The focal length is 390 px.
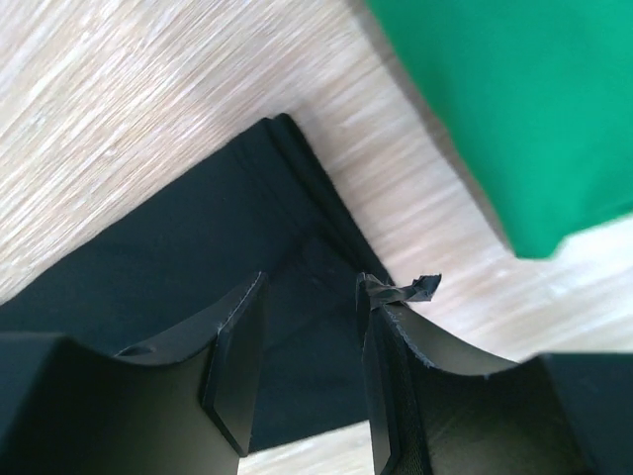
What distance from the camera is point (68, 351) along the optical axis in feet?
0.127

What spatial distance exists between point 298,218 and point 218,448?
0.122 metres

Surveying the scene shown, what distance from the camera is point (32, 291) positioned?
0.245m

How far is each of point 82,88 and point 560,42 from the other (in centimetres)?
21.6

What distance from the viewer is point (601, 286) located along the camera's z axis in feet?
0.571

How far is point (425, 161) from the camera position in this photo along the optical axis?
0.175 metres

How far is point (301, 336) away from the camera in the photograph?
0.214 m

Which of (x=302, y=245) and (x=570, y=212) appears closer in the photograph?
(x=570, y=212)

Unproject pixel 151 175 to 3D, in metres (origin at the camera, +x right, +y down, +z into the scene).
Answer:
(-0.089, -0.033, 0.206)

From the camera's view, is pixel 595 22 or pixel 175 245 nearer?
pixel 595 22

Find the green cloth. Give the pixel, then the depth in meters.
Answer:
[514, 109], 0.132 meters

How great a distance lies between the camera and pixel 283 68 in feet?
0.580

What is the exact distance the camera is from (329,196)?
188 mm

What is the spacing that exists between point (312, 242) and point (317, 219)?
13 millimetres

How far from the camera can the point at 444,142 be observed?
0.171 meters

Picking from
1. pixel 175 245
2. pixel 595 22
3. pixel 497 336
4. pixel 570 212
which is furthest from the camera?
pixel 175 245

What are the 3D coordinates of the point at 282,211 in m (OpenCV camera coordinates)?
(-0.018, -0.013, 0.195)

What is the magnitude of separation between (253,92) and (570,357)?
0.580 ft
